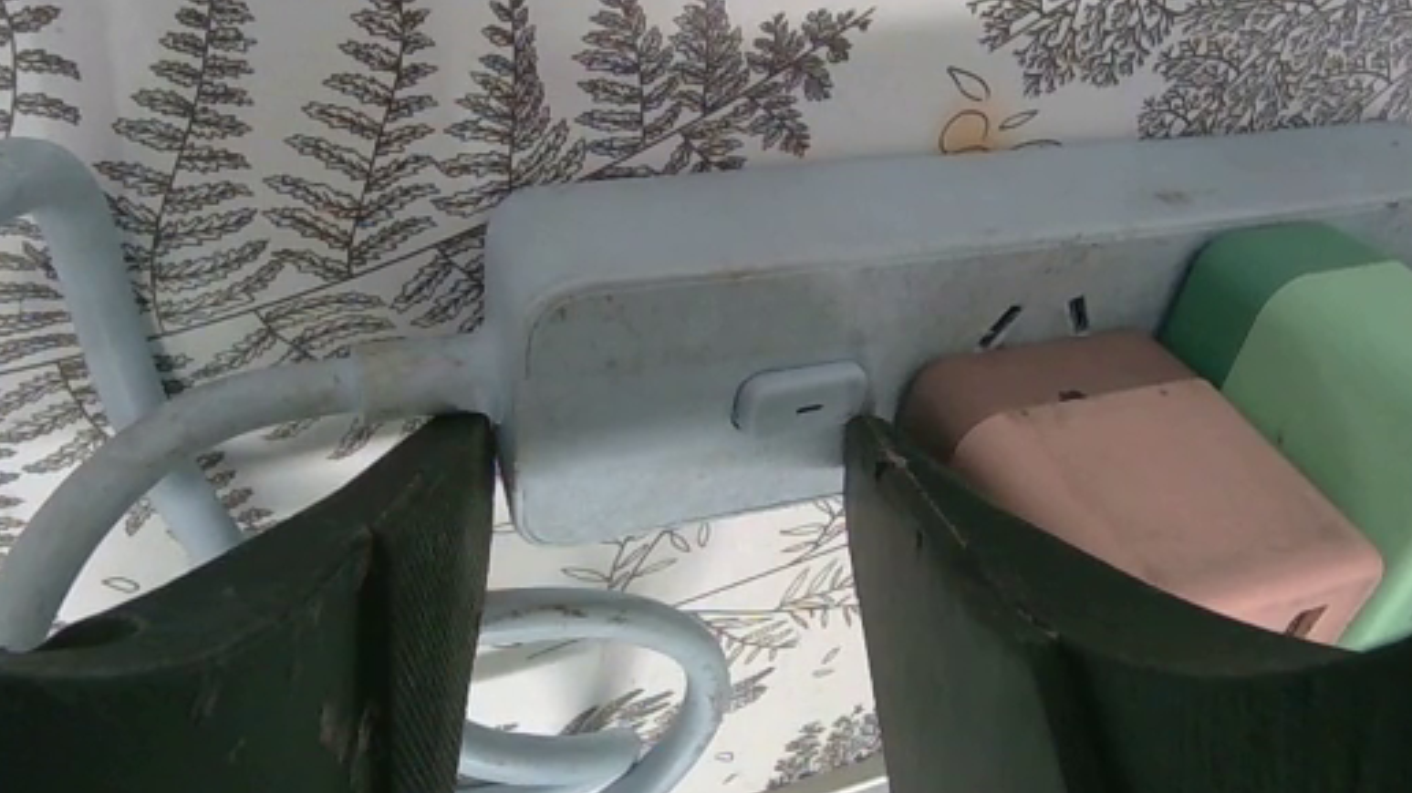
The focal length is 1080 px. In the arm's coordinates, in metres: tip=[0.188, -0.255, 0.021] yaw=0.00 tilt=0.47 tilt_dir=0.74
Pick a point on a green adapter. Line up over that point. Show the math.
Green adapter: at (1386, 389)
Going straight down, the gripper lands at: (663, 429)
Error right in the image ≈ 0.075 m
Error up in the image ≈ 0.018 m
Image right, in the arm's axes = (cos(yaw), sin(yaw)) = (cos(0.00), sin(0.00)) = (1.000, 0.000)
Image up, in the arm's axes = (-sin(yaw), cos(yaw)) = (0.000, 1.000)
Move = error right × image right + error up × image up = 0.075 × (1.000, 0.000) + 0.018 × (0.000, 1.000) = (0.075, 0.018) m
New position = tip + move = (0.188, -0.255) + (0.075, 0.018) = (0.263, -0.237) m
Distance to move = √(0.075² + 0.018²) = 0.077 m
Lined up to begin with (within 0.02 m)? 0.077 ≥ 0.02, so no
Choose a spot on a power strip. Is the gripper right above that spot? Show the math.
Power strip: at (693, 332)
Going straight down, the gripper lands at: (663, 429)
Error right in the image ≈ 0.000 m
Error up in the image ≈ 0.023 m
Image right, in the arm's axes = (cos(yaw), sin(yaw)) = (cos(0.00), sin(0.00)) = (1.000, 0.000)
Image up, in the arm's axes = (-sin(yaw), cos(yaw)) = (0.000, 1.000)
Move = error right × image right + error up × image up = 0.000 × (1.000, 0.000) + 0.023 × (0.000, 1.000) = (0.000, 0.023) m
New position = tip + move = (0.188, -0.255) + (0.000, 0.023) = (0.188, -0.232) m
Distance to move = √(0.000² + 0.023²) = 0.023 m
Lined up (within 0.02 m)? 0.023 ≥ 0.02, so no
